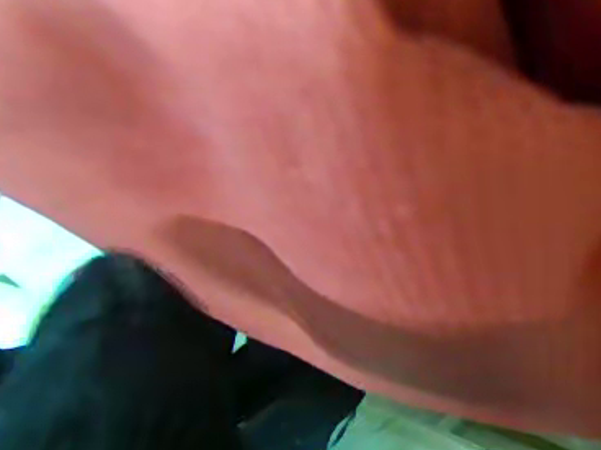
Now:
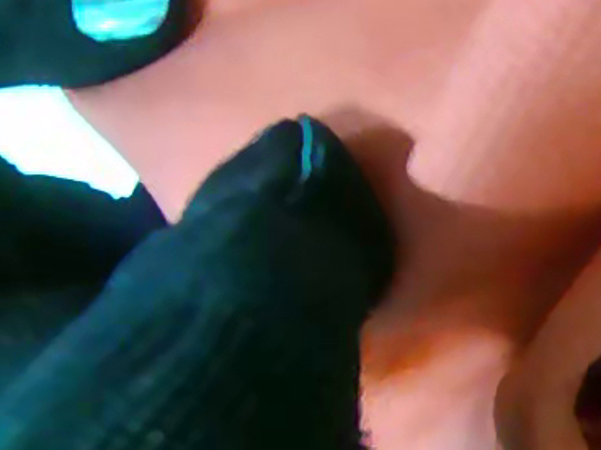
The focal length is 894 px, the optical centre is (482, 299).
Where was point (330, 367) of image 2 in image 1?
on the gripper
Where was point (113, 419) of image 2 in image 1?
on the gripper
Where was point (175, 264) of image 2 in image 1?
on the gripper
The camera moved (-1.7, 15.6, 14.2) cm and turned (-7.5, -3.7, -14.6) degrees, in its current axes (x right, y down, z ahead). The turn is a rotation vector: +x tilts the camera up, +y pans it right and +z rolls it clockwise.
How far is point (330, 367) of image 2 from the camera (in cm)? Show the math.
Same point in image 1: it moves with the camera, so can't triangulate
Estimated depth ≈ 7.6 cm
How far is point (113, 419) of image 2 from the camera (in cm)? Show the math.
Same point in image 1: it moves with the camera, so can't triangulate
Estimated depth ≈ 6.5 cm
